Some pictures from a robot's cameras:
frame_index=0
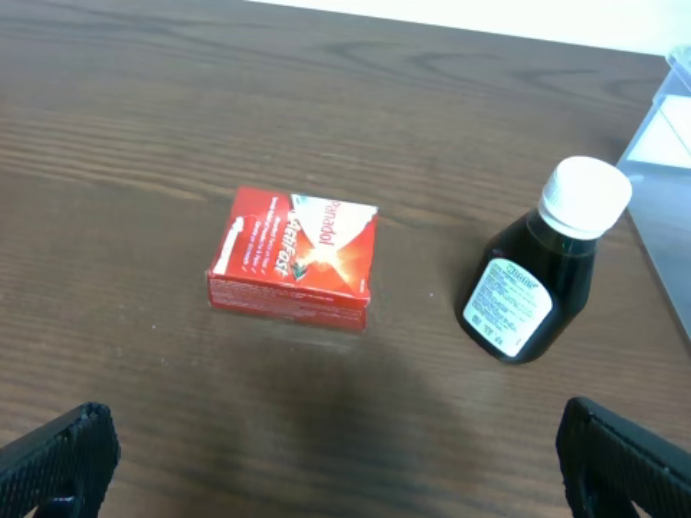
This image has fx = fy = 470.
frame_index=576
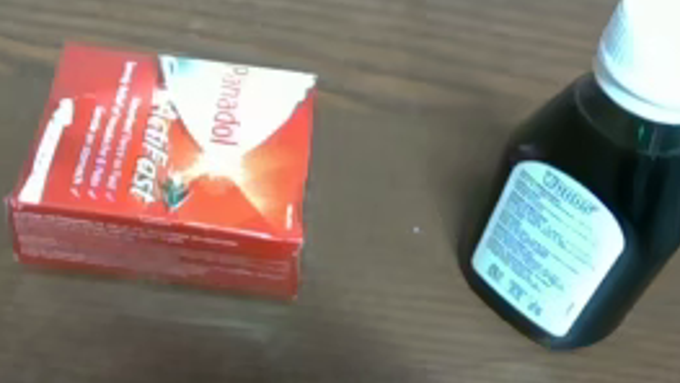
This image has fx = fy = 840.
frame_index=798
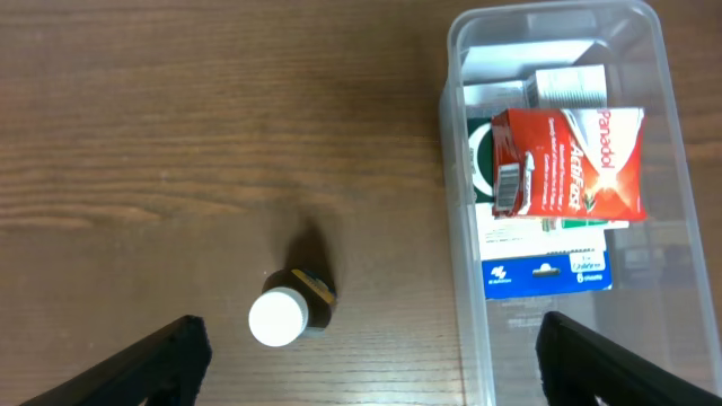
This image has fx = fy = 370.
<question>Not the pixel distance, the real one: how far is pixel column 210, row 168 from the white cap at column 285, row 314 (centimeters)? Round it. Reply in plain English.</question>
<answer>A straight line from pixel column 210, row 168 to the white cap at column 285, row 314 would be 18 centimetres long.</answer>
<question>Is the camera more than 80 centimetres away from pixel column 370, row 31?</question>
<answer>no</answer>
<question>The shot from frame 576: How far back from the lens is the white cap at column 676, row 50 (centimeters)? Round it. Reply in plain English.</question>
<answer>The distance from the camera to the white cap at column 676, row 50 comes out to 19 centimetres.</answer>
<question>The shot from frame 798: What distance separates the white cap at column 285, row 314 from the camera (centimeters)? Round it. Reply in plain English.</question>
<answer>The scene depth at the white cap at column 285, row 314 is 20 centimetres.</answer>
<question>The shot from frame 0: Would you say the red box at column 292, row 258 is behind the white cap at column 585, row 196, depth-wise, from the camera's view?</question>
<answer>yes</answer>
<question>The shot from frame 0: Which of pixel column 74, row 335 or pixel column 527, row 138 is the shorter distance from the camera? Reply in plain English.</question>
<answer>Looking at pixel column 74, row 335 and pixel column 527, row 138, the camera sits closer to pixel column 74, row 335.</answer>
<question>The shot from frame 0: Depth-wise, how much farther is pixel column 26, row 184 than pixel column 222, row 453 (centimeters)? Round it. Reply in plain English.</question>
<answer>The additional distance from the camera to pixel column 26, row 184, beyond pixel column 222, row 453, is 10 centimetres.</answer>
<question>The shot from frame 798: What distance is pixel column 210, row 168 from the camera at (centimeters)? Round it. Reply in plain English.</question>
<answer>The picture puts pixel column 210, row 168 at a depth of 32 centimetres.</answer>
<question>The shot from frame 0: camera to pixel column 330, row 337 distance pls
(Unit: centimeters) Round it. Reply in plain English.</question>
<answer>Pixel column 330, row 337 has a depth from the camera of 25 centimetres.</answer>
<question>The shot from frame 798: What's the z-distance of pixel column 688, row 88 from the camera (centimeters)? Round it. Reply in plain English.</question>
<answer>The picture puts pixel column 688, row 88 at a depth of 32 centimetres.</answer>
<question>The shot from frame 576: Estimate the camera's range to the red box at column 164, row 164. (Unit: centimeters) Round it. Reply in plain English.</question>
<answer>The range from the camera to the red box at column 164, row 164 is 25 centimetres.</answer>
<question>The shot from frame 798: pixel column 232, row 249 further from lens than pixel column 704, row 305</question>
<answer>yes</answer>
